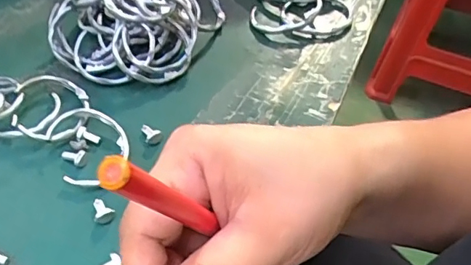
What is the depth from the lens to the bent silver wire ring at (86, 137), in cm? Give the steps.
Edges: (58, 116), (124, 183)
True size across the line of sight ≈ 6.9 cm
Apparent size = √((124 - 58)² + (183 - 116)²) = 94 px
Focal length ≈ 490 px
Depth = focal length × true size / apparent size = 490 × 6.9 / 94 = 36.0 cm
